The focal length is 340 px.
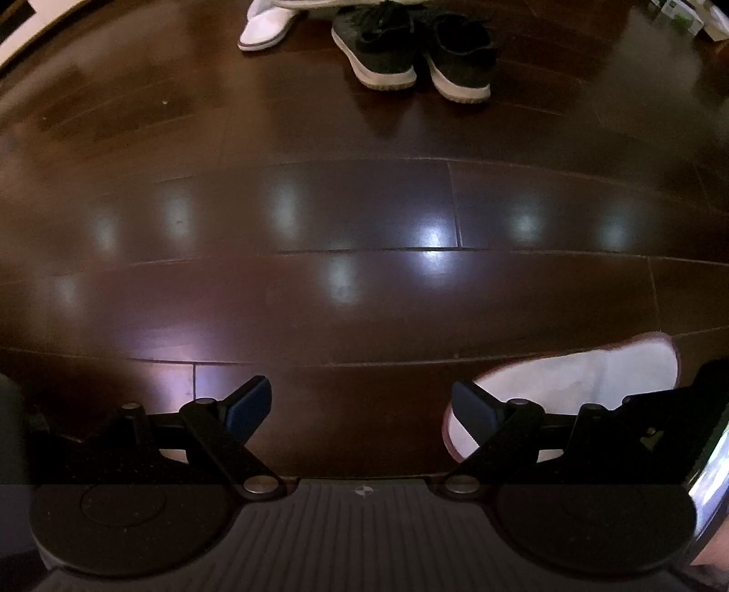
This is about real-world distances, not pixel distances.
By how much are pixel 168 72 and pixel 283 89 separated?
257mm

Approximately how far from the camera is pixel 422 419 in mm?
331

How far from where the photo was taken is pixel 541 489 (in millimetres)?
55

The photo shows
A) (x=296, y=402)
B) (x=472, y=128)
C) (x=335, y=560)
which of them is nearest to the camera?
(x=335, y=560)

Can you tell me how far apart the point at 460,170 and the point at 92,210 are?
52.5cm

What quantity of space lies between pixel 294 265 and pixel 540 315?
28.1 cm

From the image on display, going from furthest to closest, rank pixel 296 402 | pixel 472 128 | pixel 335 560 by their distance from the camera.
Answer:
1. pixel 472 128
2. pixel 296 402
3. pixel 335 560

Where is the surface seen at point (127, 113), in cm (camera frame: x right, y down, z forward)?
(-41.0, -33.0, 40.0)

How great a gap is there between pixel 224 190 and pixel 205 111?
0.16 meters

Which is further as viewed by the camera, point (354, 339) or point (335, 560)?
point (354, 339)

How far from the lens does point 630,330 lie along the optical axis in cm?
35.0

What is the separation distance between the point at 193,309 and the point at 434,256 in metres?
0.27

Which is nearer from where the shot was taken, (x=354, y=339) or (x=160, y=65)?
(x=354, y=339)

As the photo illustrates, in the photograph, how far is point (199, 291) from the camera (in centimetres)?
35.0

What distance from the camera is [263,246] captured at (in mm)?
360

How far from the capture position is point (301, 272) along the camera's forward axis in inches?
13.99

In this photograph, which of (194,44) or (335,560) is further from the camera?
(194,44)

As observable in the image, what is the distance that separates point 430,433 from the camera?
1.078 feet

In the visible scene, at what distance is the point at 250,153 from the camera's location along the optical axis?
1.253 feet

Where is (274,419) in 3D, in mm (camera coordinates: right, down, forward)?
(-96, 117, 328)

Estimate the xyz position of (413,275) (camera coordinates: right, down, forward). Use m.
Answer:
(0.049, -0.032, 0.357)

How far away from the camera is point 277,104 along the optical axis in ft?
1.30

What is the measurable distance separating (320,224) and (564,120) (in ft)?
1.35
